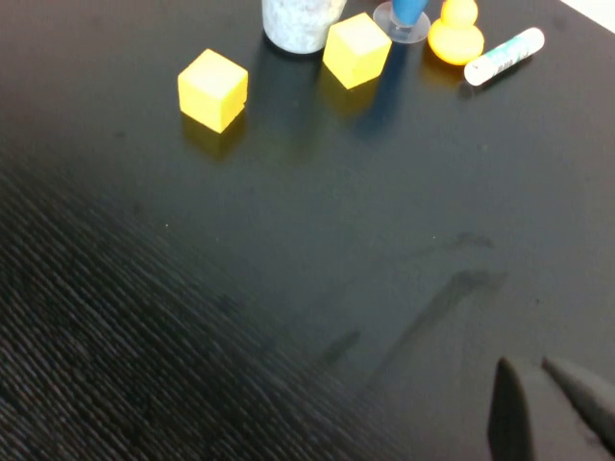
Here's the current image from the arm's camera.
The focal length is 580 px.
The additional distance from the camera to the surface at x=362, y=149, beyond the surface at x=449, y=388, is 8.7cm.
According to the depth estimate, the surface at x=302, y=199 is 43.2cm from the camera.
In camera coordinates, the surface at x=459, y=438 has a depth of 36.5cm.
